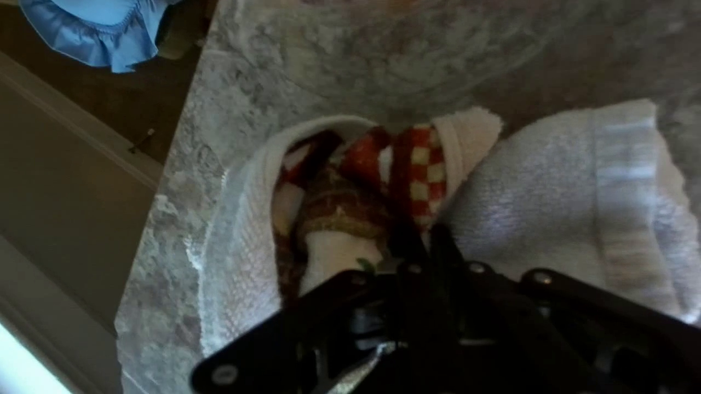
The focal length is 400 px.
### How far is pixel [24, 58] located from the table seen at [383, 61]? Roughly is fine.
Around 136 cm.

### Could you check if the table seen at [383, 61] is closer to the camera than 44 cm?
Yes.

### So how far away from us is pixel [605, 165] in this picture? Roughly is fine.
Around 13 cm.

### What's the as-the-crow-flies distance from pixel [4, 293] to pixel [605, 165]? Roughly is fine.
Around 62 cm.

